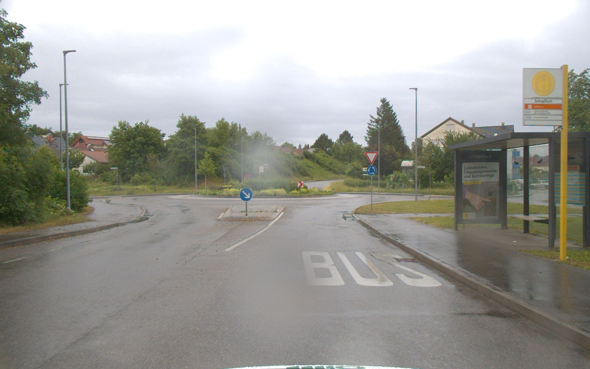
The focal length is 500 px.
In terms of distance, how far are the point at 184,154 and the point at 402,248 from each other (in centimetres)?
6724

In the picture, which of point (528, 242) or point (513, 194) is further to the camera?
point (513, 194)

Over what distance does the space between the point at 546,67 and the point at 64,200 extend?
25.5 meters

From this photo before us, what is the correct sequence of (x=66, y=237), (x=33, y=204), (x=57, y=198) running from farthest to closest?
(x=57, y=198)
(x=33, y=204)
(x=66, y=237)

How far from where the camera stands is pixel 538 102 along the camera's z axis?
359 inches

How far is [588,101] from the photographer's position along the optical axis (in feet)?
61.8

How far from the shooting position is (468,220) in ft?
50.4

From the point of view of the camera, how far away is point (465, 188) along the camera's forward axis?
606 inches

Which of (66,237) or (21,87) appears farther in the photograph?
(21,87)

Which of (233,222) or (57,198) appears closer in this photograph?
(233,222)

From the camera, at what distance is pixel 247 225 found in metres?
19.8

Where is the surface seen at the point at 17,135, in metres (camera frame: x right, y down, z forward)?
(-14.82, -2.32, 26.02)

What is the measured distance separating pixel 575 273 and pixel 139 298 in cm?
719

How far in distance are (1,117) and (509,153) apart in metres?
16.4

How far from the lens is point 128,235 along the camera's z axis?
17.4 m

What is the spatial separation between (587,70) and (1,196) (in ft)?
71.3

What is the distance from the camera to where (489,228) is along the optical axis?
15.7 m

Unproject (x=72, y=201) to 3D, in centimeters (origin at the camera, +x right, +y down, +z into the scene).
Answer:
(-1231, 105, 2680)

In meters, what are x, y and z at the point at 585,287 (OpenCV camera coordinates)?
(3.93, 1.39, 6.82)

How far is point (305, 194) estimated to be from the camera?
144 ft

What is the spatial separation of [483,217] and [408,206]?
1587 cm

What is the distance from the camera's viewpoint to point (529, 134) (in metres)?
10.9

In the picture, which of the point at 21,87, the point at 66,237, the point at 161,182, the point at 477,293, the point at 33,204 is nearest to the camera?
the point at 477,293
